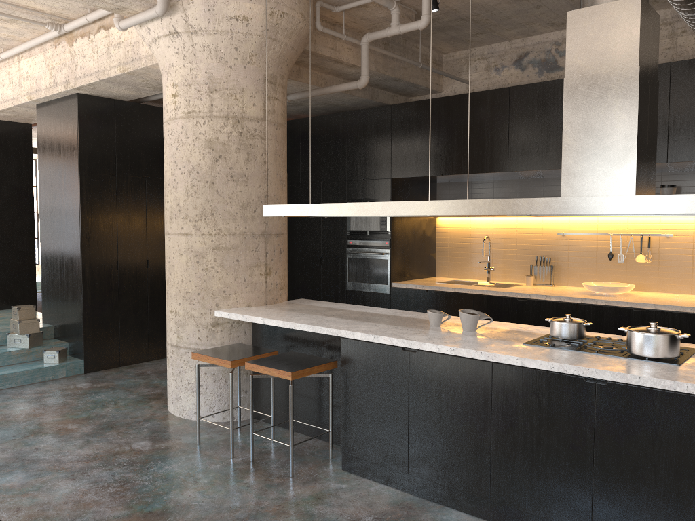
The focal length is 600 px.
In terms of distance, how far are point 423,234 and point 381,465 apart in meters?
4.20

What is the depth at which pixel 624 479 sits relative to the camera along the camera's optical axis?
2.85 meters

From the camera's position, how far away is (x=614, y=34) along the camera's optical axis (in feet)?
10.1

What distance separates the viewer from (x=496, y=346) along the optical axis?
3.42m

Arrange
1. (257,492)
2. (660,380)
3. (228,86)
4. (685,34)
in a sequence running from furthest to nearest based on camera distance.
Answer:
(685,34) > (228,86) > (257,492) > (660,380)

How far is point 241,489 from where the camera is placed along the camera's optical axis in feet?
12.2

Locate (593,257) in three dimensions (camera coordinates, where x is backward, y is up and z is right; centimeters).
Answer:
(-656, 3, 268)

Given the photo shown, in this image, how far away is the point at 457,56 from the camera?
7.52 meters

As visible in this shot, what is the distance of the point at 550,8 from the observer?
19.7ft

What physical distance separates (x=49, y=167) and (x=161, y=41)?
9.26 ft

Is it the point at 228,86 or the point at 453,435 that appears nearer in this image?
the point at 453,435

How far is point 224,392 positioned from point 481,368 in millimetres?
2483

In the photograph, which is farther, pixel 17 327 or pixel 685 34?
pixel 17 327

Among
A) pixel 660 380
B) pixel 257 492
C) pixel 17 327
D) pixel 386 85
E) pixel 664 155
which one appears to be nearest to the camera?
pixel 660 380

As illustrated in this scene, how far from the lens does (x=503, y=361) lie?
3.22 m

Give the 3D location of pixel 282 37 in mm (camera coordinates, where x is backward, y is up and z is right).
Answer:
(-4963, 1839, -535)

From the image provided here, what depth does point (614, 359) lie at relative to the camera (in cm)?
311

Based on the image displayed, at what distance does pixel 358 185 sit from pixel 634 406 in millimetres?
4944

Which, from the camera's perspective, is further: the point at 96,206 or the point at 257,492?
the point at 96,206

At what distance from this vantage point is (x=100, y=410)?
530cm

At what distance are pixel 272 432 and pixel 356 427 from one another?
0.89 meters

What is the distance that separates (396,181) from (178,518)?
15.3ft

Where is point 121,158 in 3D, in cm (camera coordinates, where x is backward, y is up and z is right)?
(-678, 115, -255)
